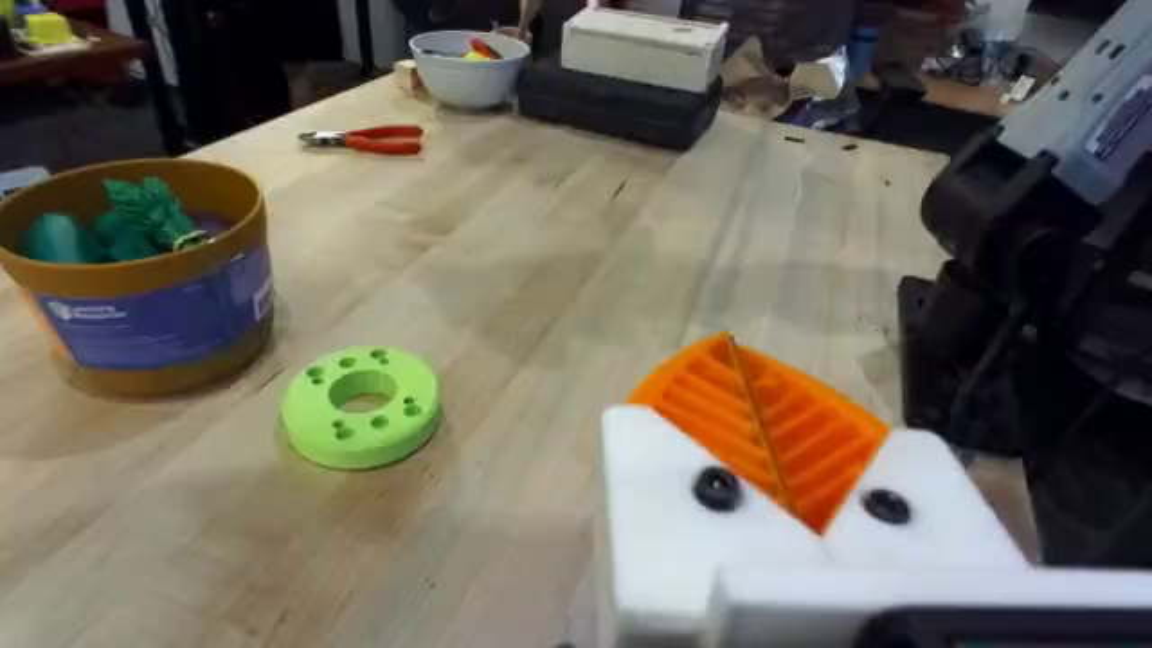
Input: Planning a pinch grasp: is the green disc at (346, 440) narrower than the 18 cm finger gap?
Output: yes
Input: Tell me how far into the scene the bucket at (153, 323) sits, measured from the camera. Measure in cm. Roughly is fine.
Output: ~35 cm
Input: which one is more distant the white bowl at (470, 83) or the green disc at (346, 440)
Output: the white bowl
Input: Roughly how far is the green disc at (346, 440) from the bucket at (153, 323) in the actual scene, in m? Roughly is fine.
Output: ~0.12 m
